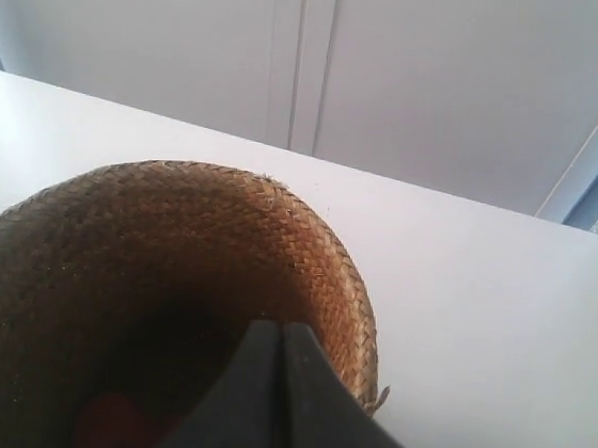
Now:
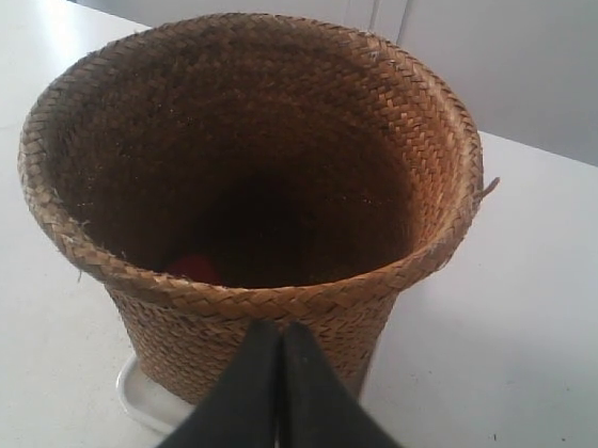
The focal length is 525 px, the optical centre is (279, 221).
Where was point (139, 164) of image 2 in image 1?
[34, 331]
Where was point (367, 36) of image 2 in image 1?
[263, 182]
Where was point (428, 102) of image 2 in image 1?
[326, 260]
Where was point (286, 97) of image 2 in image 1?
[190, 231]
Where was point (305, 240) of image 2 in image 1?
[231, 349]
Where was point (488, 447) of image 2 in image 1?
out of view
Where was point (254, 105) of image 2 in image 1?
[157, 240]
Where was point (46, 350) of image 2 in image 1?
out of view
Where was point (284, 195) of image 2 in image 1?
[203, 309]
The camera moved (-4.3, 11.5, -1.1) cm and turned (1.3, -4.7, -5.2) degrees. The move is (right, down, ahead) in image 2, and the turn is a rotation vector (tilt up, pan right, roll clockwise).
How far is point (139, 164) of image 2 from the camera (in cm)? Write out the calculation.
Same point in image 1: (34, 331)
Lens distortion: small
Corrected for the turn = (34, 331) rotated by (-1.3, 4.7, 5.2) degrees = (75, 319)
Parallax in y = 319 - 164 = 155 px
Pixels from centre = 319 - 221 = 98 px
Depth = (focal length × move down - pixels from centre × move ahead) / parallax = (525 × 11.5 - 98 × (-1.1)) / 155 = (6037.5 - (-107.8)) / 155 = 6145.3 / 155 = 39.6 cm
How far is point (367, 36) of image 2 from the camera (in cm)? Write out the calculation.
Same point in image 1: (263, 182)
Lens distortion: small
Corrected for the turn = (263, 182) rotated by (-1.3, 4.7, 5.2) degrees = (309, 195)
Parallax in y = 195 - 36 = 159 px
Pixels from centre = 195 - 221 = -26 px
Depth = (focal length × move down - pixels from centre × move ahead) / parallax = (525 × 11.5 - (-26) × (-1.1)) / 159 = (6037.5 - 28.6) / 159 = 6008.9 / 159 = 37.8 cm
